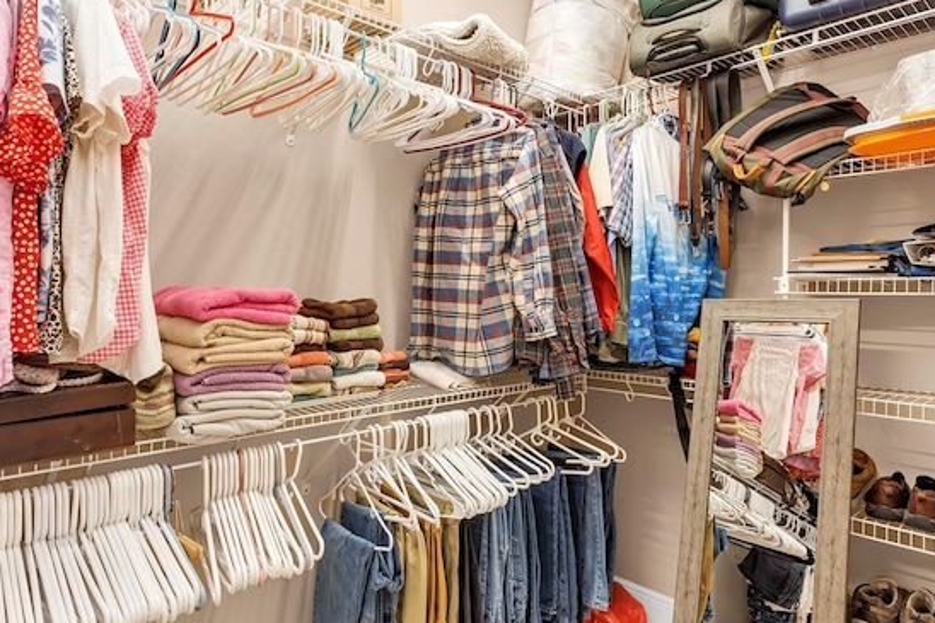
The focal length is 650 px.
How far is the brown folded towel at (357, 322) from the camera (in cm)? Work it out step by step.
Edges: (329, 327), (379, 318)
Physical size across the view ≈ 14.4 cm
Size in the image = √((379 - 329)² + (327 - 318)²) = 51 px
Depth = focal length · physical size / size in the image = 650 · 14.4 / 51 = 183.5 cm
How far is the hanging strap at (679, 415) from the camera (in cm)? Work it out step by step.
Edges: (669, 372), (688, 458)
Physical size across the view ≈ 30.8 cm
Size in the image = √((688 - 669)² + (458 - 372)²) = 88 px
Depth = focal length · physical size / size in the image = 650 · 30.8 / 88 = 227.5 cm
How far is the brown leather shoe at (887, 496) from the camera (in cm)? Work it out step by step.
Edges: (896, 471), (895, 522)
Physical size across the view ≈ 14.1 cm
Size in the image = √((896 - 895)² + (522 - 471)²) = 51 px
Depth = focal length · physical size / size in the image = 650 · 14.1 / 51 = 179.7 cm
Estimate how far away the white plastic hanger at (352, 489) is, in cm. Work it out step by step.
Edges: (359, 434), (374, 549)
Physical size across the view ≈ 32.4 cm
Size in the image = √((374 - 359)² + (549 - 434)²) = 116 px
Depth = focal length · physical size / size in the image = 650 · 32.4 / 116 = 181.6 cm
